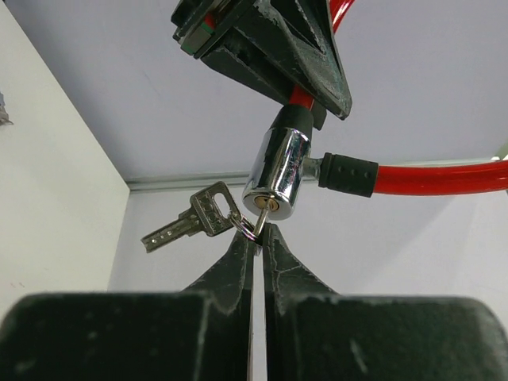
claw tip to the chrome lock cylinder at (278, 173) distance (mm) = 27
